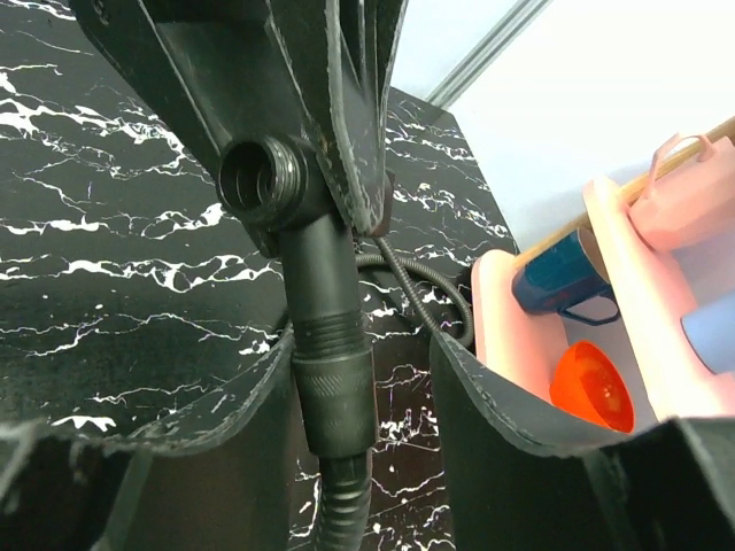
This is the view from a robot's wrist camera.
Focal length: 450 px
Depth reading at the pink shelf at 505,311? 22.3 inches
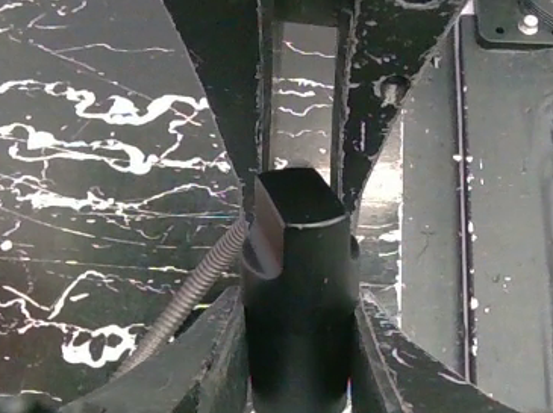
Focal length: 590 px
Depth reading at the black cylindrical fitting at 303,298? 4.5 inches
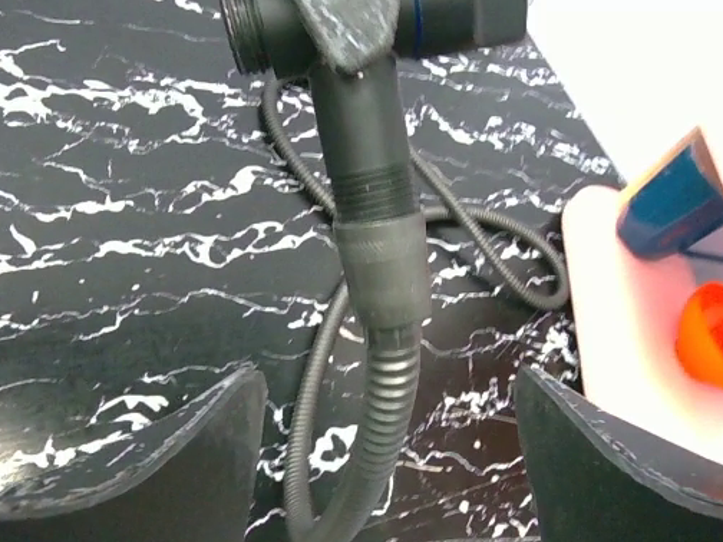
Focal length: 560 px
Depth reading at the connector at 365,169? 4.9 inches
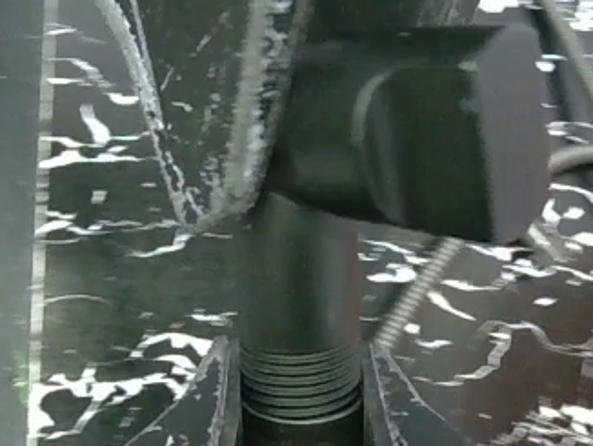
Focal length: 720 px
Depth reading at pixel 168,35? 3.9 inches
